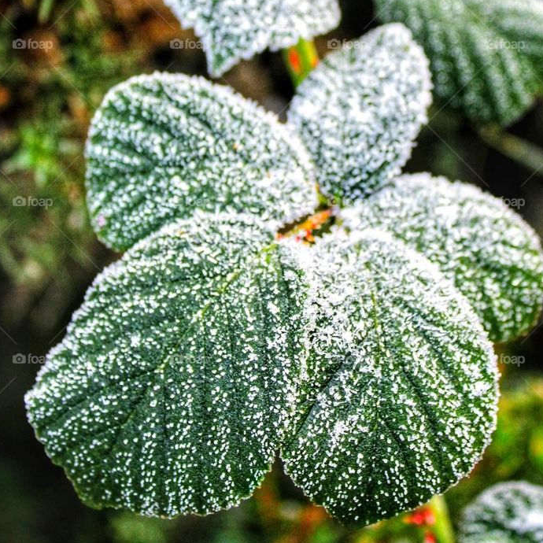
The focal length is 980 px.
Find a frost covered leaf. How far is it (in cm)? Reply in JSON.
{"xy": [385, 379], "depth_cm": 13.4}
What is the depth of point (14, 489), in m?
0.271
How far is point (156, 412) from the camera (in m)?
0.134
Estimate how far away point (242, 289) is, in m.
0.139
